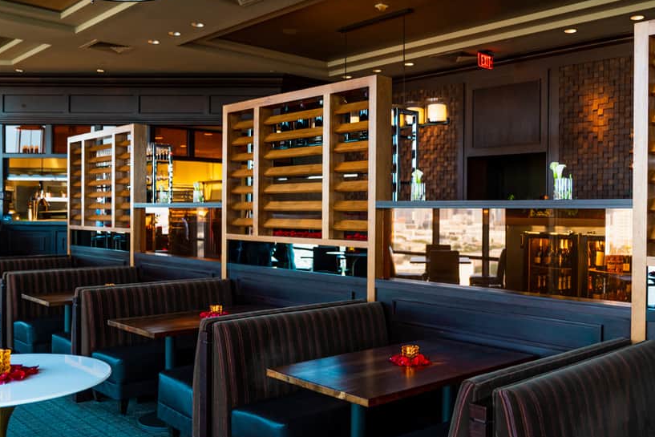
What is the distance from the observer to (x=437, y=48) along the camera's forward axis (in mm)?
8121

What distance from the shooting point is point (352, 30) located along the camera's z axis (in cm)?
781

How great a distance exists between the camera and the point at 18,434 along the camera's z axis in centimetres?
406

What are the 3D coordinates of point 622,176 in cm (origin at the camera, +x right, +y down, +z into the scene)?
(336, -48, 706)

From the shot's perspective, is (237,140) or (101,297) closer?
(101,297)

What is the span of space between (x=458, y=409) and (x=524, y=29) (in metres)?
6.05

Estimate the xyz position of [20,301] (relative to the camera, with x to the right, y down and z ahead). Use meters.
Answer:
(-2.69, 0.73, 5.76)

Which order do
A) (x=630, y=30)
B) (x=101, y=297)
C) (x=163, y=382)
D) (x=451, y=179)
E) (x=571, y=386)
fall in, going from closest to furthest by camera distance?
(x=571, y=386), (x=163, y=382), (x=101, y=297), (x=630, y=30), (x=451, y=179)

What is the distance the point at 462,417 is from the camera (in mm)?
2079

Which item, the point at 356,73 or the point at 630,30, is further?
the point at 356,73

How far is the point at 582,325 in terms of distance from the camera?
3022 mm

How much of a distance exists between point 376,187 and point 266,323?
1.20m

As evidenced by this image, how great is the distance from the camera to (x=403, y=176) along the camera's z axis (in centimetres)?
977

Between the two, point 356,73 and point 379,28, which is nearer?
point 379,28

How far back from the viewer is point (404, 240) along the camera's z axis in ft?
13.0

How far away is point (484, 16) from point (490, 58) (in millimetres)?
1003

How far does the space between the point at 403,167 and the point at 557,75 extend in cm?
284

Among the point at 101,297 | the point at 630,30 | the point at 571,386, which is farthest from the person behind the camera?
the point at 630,30

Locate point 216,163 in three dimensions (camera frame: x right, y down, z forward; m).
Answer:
(-1.84, -0.91, 10.81)

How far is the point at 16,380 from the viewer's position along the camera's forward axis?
2580 mm

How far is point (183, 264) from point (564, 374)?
4.37m

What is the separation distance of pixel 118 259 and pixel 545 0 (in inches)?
208

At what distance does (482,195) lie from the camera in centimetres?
871
